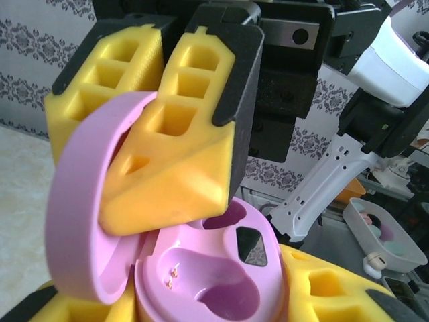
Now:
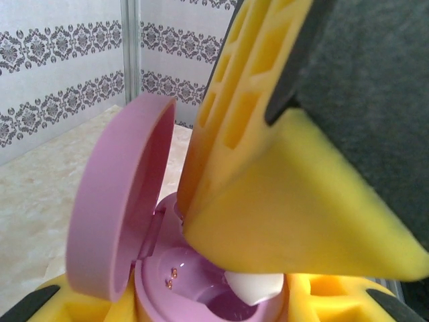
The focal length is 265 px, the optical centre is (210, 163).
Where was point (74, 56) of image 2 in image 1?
out of view
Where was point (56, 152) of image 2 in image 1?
out of view
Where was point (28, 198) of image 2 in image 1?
out of view
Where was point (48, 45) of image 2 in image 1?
out of view
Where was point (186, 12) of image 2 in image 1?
[42, 12]
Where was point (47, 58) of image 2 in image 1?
out of view
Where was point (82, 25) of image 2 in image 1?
out of view
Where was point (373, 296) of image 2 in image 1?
on the gripper
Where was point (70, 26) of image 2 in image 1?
out of view
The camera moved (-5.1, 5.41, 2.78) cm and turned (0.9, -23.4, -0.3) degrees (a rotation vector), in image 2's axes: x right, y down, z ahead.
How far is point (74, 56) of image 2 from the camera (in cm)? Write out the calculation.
In image 1: out of view, so can't triangulate
Depth by eye ≈ 61.4 cm
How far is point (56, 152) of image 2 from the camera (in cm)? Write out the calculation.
In image 1: out of view, so can't triangulate
Depth by eye ≈ 58.4 cm
